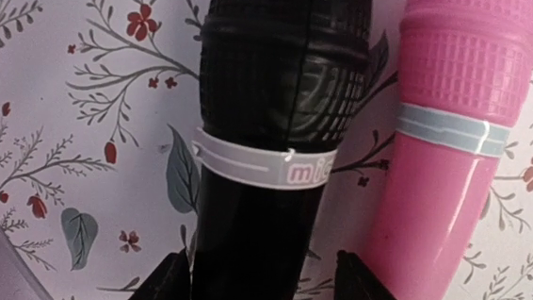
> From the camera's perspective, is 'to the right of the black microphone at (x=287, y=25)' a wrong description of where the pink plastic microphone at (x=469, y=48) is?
no
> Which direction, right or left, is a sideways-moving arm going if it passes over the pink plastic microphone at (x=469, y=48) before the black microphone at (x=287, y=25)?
left
